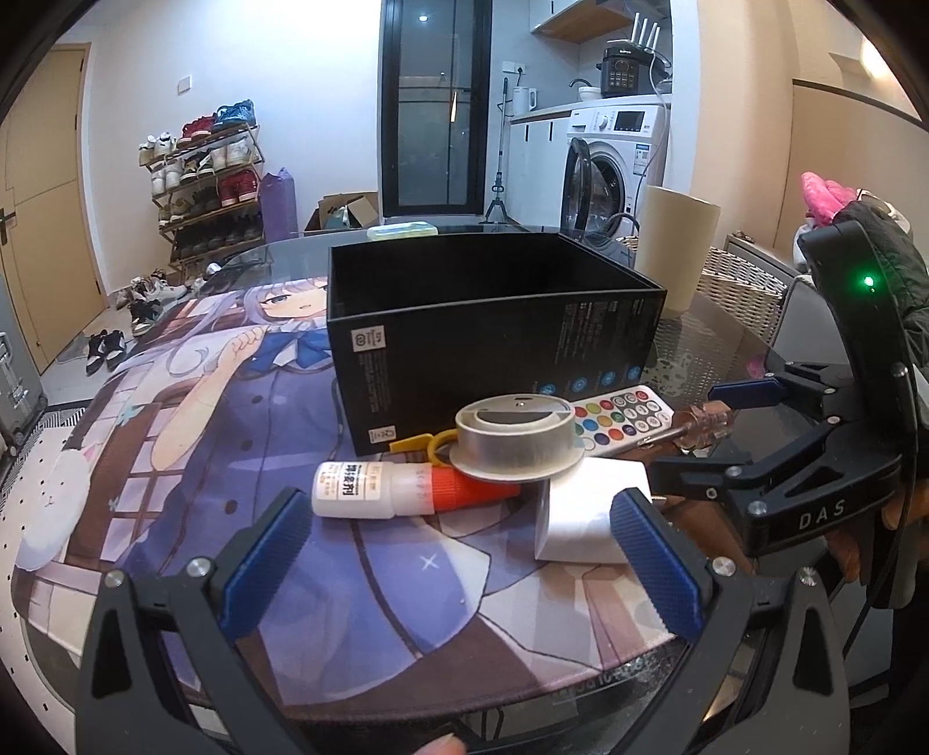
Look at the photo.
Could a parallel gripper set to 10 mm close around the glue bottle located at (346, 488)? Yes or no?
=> No
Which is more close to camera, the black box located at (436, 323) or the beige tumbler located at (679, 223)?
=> black box
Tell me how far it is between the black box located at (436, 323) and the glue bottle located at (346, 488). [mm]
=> 75
